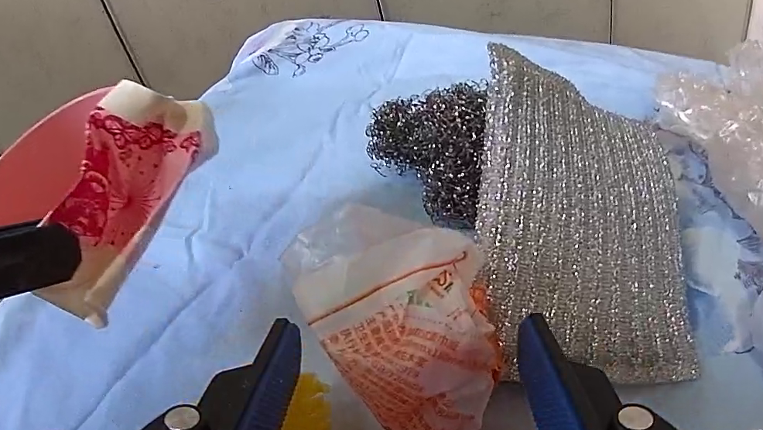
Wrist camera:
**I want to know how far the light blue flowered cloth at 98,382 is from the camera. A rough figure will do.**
about 7 in

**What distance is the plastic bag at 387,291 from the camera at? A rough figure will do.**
about 4 in

